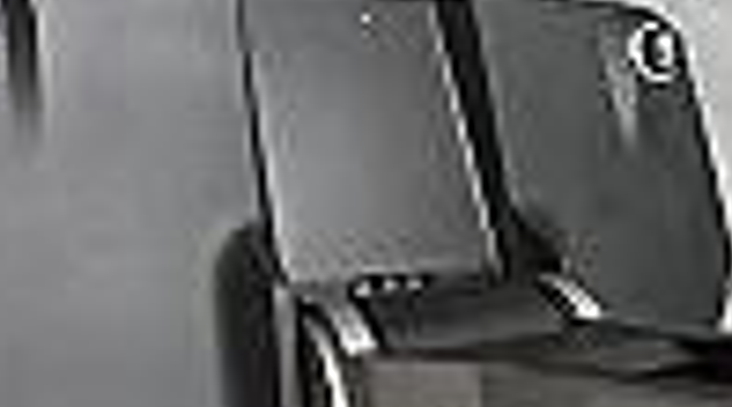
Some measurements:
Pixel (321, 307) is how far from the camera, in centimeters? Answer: 37.4
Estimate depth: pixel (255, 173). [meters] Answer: 0.441
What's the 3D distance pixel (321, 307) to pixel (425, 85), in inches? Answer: 9.8
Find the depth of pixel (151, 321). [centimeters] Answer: 39.5
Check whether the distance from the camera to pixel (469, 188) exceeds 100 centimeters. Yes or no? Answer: No
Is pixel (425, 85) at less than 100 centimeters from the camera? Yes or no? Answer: Yes
